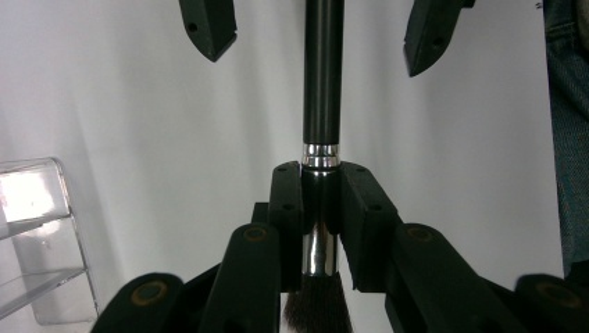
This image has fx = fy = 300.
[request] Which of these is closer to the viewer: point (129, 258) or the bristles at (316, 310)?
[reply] the bristles at (316, 310)
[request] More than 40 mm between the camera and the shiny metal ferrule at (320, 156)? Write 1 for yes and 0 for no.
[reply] 1
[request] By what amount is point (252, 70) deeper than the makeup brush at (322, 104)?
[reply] 105 mm
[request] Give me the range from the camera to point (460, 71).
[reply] 170 mm
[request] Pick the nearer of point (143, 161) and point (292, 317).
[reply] point (292, 317)
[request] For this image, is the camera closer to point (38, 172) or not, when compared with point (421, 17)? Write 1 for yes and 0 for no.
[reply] 0
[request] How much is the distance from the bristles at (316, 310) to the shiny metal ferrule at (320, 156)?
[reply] 45 mm
